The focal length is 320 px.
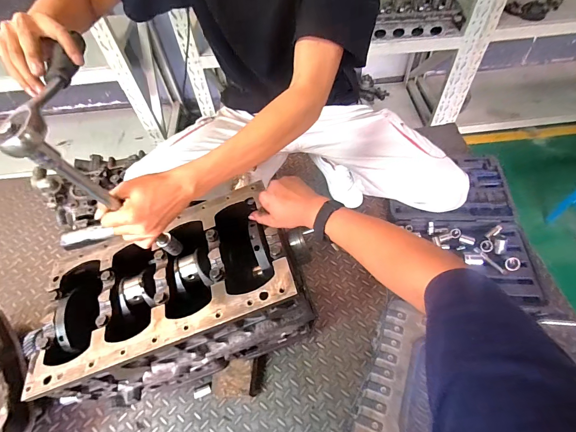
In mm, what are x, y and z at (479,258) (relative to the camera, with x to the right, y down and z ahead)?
(530, 116, 870)

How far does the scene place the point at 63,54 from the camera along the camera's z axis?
1.352 ft

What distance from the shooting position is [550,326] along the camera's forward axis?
774mm

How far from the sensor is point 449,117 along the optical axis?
1.80m

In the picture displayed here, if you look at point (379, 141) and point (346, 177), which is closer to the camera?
point (379, 141)

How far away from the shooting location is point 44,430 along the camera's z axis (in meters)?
0.75

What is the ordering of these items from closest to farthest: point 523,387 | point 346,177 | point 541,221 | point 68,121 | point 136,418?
point 523,387
point 136,418
point 346,177
point 541,221
point 68,121

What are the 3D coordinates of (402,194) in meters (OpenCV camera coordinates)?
(0.285, -0.054, 0.784)

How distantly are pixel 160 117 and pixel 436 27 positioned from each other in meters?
1.50

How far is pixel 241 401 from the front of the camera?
780 millimetres

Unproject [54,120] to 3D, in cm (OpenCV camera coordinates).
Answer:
(-134.2, -55.2, 185.9)

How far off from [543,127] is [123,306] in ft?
7.69

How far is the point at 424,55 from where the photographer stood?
200.7 cm

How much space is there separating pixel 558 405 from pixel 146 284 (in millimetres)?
573

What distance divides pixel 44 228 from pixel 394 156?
1.12 meters

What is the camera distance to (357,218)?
0.46m

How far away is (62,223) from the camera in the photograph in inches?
41.49

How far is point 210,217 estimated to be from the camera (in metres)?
0.64

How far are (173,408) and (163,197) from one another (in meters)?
0.59

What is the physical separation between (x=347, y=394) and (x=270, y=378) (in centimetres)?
19.0

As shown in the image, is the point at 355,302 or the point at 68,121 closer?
the point at 355,302

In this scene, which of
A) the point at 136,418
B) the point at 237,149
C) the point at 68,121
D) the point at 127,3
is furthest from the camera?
the point at 68,121

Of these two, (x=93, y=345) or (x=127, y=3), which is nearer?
(x=93, y=345)
